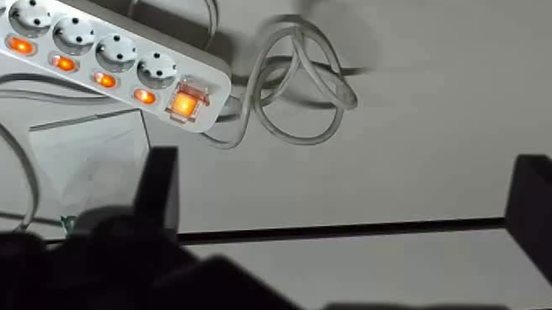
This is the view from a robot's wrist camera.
What's the z-distance of the spot at (425, 269) from the camera? A rough figure will do.
Answer:
86 cm.
Given 100 cm, is the spot at (191, 71) nearer the camera than that?
Answer:
Yes.
the depth at the spot at (168, 297)? A rough figure will do.
Answer:
9 cm.
